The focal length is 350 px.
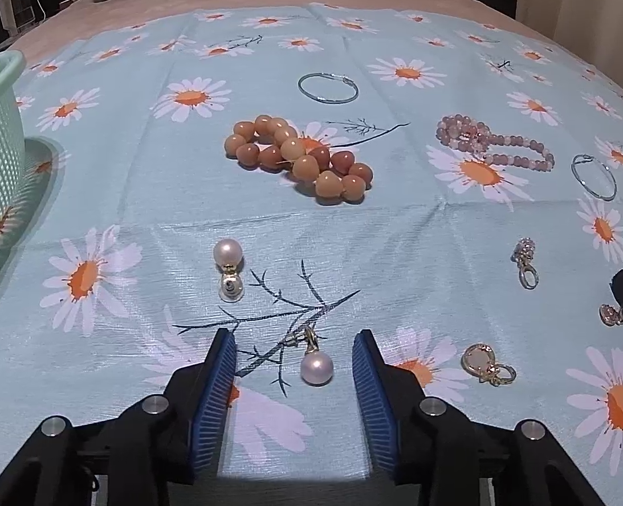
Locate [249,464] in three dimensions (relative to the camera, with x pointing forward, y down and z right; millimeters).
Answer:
(93, 65, -18)

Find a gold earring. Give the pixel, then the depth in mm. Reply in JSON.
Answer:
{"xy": [487, 363], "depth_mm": 118}

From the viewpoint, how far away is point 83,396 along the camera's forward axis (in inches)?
3.89

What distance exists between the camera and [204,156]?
181mm

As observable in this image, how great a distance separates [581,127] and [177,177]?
360mm

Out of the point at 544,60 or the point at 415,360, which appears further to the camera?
the point at 544,60

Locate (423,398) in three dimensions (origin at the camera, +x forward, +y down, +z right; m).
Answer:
(0.080, 0.036, 0.029)

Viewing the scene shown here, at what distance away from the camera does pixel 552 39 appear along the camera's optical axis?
1061 mm

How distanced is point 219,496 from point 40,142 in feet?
0.89

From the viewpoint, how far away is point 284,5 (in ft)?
1.48

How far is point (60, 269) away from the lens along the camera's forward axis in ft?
0.43

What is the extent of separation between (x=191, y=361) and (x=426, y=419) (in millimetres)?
81

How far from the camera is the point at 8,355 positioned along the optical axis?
10.2 centimetres

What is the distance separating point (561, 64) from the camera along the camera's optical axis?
41.3 centimetres

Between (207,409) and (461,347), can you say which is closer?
(207,409)

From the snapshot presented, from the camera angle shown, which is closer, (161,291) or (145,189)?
(161,291)

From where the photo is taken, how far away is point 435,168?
7.36 inches

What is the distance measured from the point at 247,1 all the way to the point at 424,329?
0.61 m

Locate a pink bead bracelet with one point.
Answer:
(492, 144)

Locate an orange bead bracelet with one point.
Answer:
[298,158]

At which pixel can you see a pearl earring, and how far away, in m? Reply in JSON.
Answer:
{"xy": [316, 368], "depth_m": 0.113}
